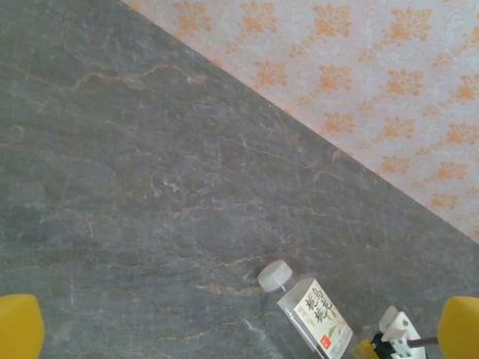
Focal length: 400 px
sensor-to-white cap distance: 19 in
TCP approach distance the bottle: 10 in
sideways and up-down fingertip shift to the bottle: 4 in to the right, 12 in down
the white cap sideways distance from gripper: 2 in to the right
